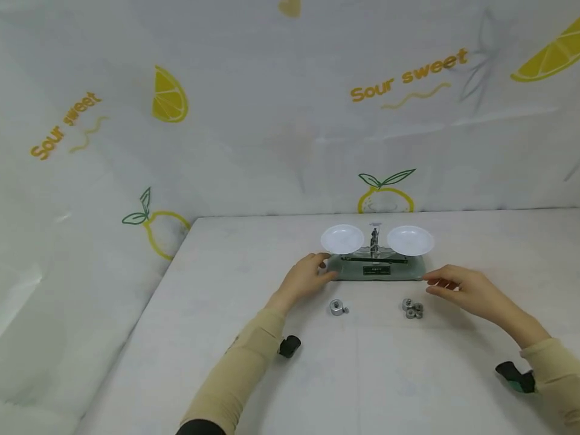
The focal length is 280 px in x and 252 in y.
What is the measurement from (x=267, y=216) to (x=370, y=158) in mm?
341

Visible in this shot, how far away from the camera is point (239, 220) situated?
0.794m

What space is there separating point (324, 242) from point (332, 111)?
264mm

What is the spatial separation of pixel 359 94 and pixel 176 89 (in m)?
0.300

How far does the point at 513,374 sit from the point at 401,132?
441mm

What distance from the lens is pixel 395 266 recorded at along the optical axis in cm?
54.8

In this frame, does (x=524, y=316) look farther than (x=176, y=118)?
No

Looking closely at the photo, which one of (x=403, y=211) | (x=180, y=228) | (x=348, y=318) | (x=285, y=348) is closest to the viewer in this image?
(x=285, y=348)

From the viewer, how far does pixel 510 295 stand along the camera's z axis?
19.42 inches

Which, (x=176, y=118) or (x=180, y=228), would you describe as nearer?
(x=176, y=118)

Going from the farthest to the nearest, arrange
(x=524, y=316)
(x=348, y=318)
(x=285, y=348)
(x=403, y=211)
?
(x=403, y=211) > (x=348, y=318) > (x=285, y=348) > (x=524, y=316)

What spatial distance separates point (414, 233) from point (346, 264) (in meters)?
0.152

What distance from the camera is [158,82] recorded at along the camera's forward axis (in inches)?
18.70

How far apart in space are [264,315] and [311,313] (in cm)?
14.2

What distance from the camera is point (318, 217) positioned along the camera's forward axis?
0.742m

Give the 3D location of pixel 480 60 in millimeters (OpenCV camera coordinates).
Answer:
(277, -253, 393)

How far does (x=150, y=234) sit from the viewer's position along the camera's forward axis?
2.240 ft

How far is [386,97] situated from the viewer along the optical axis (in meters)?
0.439

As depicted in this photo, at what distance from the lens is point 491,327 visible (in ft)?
1.496

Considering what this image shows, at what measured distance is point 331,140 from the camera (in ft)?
1.743

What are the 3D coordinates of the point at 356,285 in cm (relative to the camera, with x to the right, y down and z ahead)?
(13.6, 15.3, 56.0)

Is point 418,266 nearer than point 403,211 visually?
Yes

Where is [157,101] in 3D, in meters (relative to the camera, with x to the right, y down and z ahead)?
(-0.232, -0.227, 0.515)
